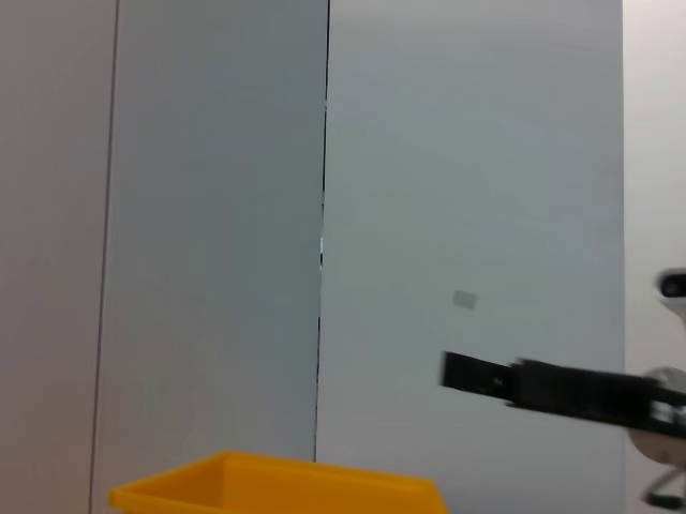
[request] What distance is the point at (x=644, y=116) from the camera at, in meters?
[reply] Roughly 1.450 meters.
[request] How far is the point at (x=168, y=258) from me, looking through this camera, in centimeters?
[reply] Roughly 61.9 centimeters.
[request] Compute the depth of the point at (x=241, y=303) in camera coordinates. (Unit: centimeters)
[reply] Roughly 73.1 centimeters.
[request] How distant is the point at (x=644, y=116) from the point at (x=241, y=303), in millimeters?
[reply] Roughly 1125 millimeters.
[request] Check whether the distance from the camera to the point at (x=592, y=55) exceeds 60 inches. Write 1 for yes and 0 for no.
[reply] 0
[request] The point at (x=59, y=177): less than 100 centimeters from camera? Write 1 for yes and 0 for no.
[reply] 1
